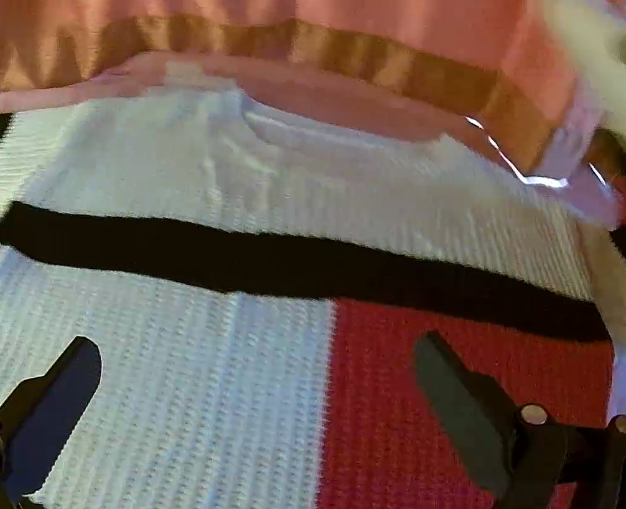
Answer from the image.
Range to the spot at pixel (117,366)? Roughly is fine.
18 cm.
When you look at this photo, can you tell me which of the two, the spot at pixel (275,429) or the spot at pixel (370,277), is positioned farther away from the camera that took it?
The spot at pixel (370,277), it's more distant.
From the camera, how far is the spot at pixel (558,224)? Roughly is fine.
It's 33 cm away.
